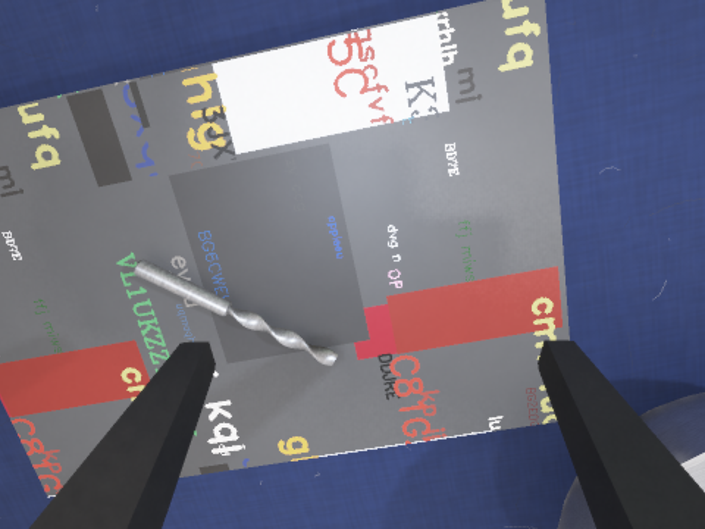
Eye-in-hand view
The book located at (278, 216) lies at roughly 17.3 centimeters from the camera.
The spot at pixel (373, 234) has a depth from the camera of 17.4 centimeters.
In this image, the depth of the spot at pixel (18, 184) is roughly 17.4 centimeters.
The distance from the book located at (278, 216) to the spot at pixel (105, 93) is 7.3 centimeters.
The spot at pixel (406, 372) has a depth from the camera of 19.0 centimeters.
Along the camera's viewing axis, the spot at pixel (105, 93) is 16.3 centimeters out.
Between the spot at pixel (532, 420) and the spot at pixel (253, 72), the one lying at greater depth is the spot at pixel (532, 420).
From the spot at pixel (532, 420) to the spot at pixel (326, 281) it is 10.6 centimeters.
